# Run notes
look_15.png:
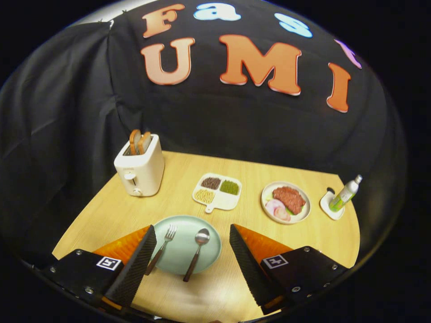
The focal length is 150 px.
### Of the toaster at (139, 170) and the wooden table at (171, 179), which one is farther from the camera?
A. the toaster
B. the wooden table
B. the wooden table

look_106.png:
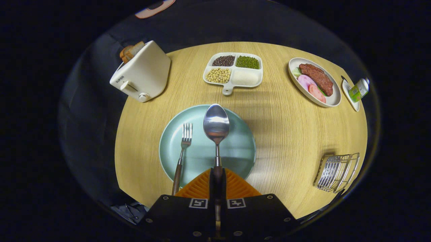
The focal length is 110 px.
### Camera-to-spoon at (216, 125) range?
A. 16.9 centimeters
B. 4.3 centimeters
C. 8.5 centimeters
A. 16.9 centimeters

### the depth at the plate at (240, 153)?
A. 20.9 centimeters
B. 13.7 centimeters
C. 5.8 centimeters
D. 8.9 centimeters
A. 20.9 centimeters

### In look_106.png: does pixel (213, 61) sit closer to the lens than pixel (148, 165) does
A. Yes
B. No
B. No

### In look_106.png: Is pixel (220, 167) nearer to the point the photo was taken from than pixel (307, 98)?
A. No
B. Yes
B. Yes

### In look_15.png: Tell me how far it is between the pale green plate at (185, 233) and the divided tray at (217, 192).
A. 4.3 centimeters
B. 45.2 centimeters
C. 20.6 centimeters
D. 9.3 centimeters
C. 20.6 centimeters

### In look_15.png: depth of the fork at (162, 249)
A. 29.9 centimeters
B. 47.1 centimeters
A. 29.9 centimeters

